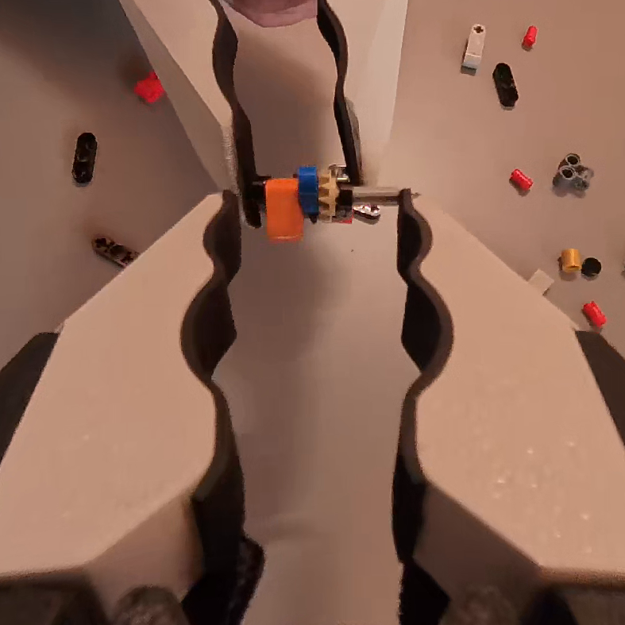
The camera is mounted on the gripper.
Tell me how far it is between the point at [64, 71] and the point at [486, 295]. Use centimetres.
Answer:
About 26.0 centimetres
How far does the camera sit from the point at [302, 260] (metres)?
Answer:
About 0.265 metres
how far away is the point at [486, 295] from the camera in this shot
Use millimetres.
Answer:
About 100 millimetres
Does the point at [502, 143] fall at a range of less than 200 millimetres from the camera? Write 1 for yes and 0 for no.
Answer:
0
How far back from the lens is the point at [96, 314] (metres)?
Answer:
About 0.096 metres
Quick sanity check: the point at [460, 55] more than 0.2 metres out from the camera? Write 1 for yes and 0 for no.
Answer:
1
